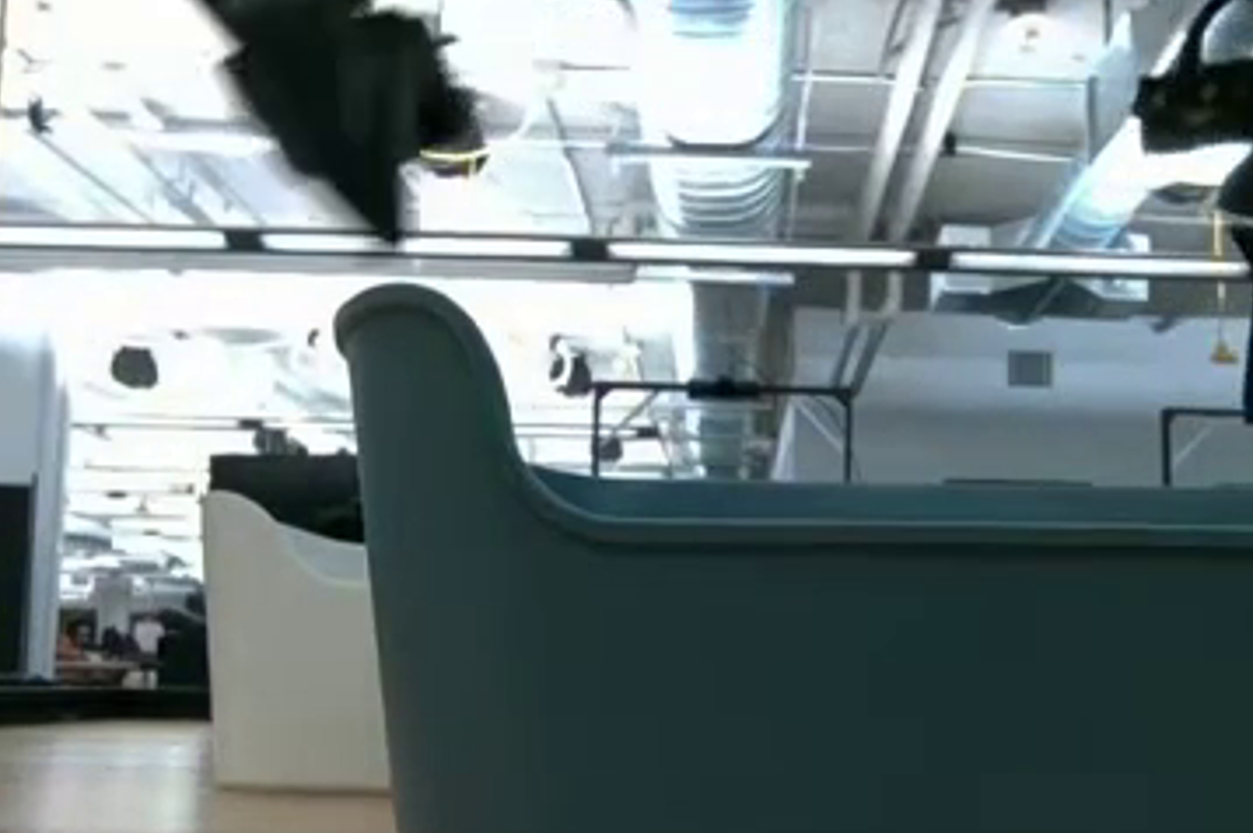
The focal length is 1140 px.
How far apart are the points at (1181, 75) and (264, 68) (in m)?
0.33
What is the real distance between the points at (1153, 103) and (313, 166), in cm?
31.1
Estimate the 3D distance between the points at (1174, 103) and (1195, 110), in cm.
0.8
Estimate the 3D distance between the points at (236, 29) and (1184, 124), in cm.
33.5
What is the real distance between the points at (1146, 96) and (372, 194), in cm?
29.9
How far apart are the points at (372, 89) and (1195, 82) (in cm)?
29.8
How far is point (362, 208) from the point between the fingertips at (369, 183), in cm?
1.9
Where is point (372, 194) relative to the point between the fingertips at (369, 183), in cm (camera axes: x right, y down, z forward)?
-0.5, -0.4, 1.9
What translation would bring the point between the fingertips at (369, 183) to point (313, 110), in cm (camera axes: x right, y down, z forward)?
-0.5, -0.8, -2.1
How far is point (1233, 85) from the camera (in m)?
0.42
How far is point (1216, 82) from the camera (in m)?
0.42
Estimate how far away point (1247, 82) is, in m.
0.42
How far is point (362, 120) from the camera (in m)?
0.24
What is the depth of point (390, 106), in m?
0.29
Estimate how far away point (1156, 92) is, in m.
0.43
